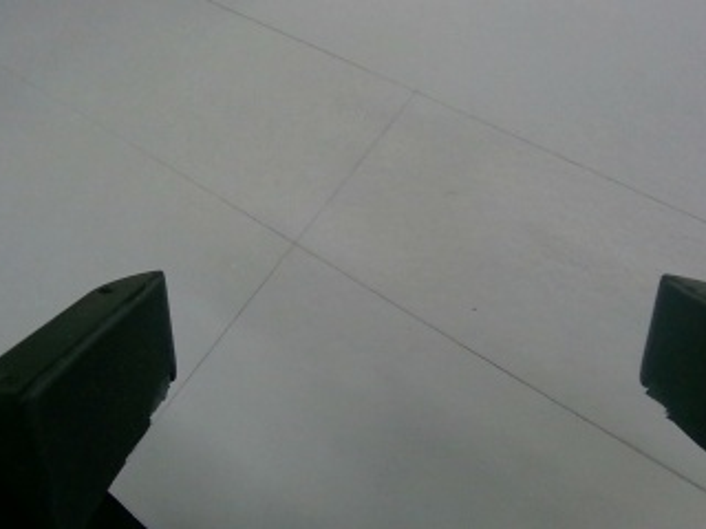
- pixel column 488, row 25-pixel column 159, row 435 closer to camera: Pixel column 159, row 435
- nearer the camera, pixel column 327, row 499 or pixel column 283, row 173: Pixel column 327, row 499
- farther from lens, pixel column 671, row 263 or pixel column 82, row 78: Pixel column 82, row 78
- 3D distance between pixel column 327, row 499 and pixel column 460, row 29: 21.8 cm
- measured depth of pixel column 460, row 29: 23.6 cm
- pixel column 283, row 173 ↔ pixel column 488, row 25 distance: 12.7 cm
